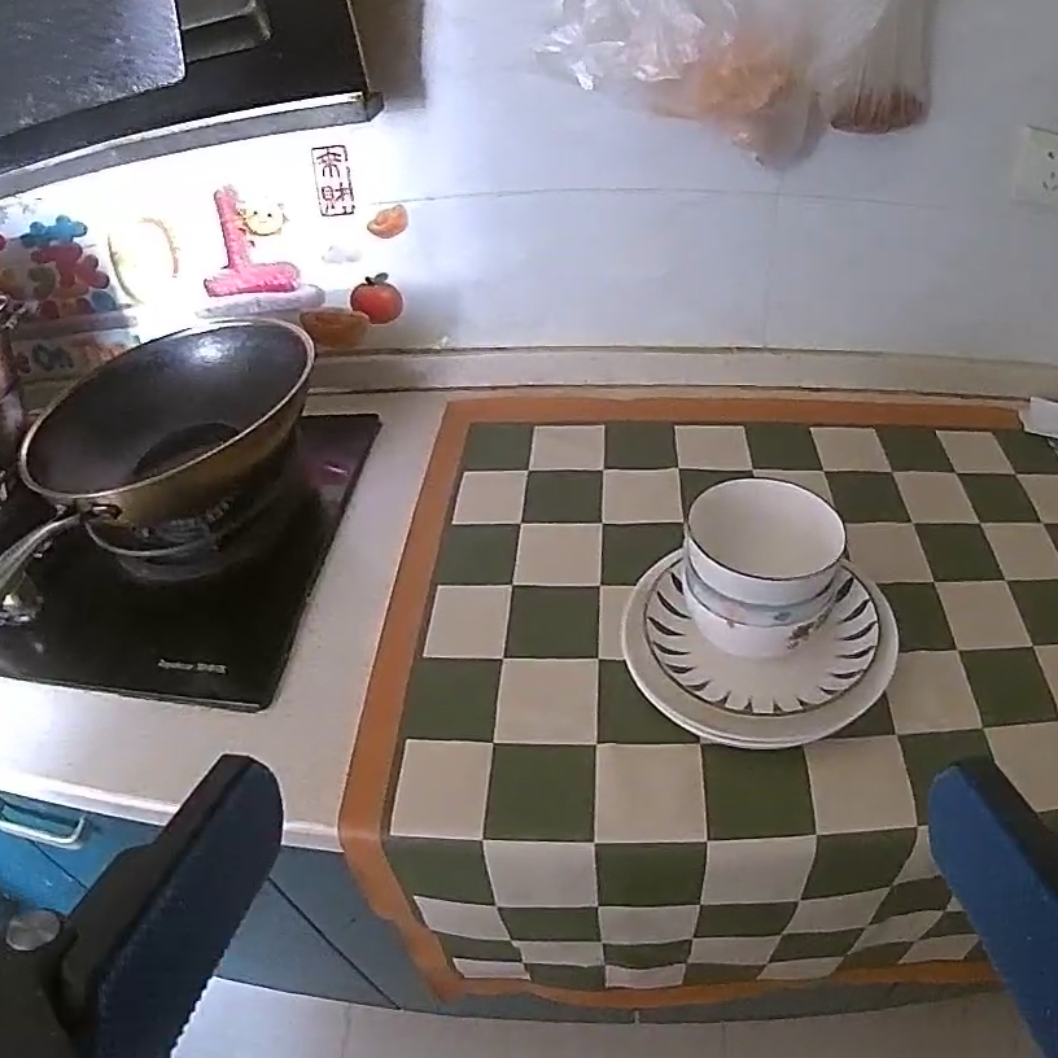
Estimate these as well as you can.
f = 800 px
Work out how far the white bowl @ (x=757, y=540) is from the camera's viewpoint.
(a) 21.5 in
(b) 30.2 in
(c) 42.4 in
(a) 21.5 in
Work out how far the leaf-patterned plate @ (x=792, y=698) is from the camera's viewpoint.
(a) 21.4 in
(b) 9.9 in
(a) 21.4 in
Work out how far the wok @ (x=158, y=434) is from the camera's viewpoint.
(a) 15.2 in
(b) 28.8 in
(b) 28.8 in
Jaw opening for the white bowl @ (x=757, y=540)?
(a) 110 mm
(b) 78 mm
(a) 110 mm
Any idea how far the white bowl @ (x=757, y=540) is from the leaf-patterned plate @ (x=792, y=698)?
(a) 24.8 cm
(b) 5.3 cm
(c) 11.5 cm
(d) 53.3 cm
(c) 11.5 cm
